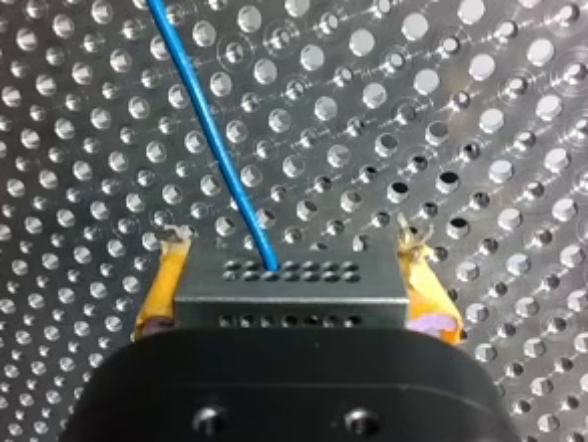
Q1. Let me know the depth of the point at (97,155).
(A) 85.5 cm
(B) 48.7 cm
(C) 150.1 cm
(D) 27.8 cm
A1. D

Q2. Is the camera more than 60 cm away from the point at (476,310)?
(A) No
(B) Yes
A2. A

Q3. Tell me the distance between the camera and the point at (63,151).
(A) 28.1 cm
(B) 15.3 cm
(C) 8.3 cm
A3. A

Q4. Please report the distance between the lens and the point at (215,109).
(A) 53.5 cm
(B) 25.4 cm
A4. B

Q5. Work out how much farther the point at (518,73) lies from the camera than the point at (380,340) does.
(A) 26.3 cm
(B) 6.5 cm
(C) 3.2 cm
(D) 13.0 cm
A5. D

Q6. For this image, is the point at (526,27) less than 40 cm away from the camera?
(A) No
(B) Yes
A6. B

